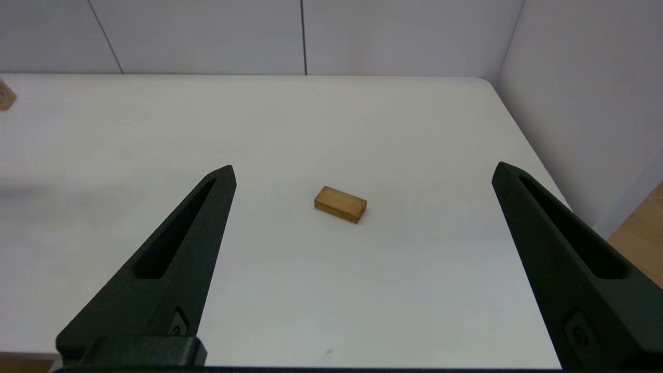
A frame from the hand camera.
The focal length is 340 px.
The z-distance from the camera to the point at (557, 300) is 0.087 m.
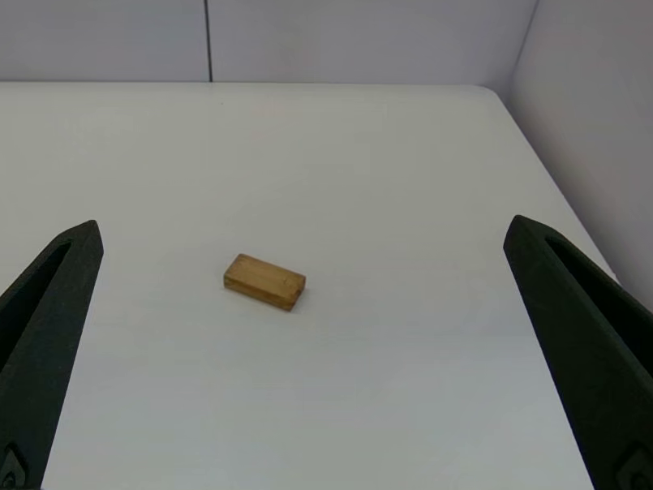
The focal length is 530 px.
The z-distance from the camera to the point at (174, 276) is 0.449 m.
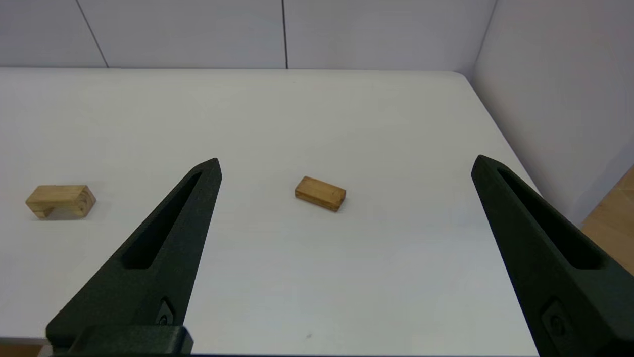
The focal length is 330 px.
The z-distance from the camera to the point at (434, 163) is 0.508 m.
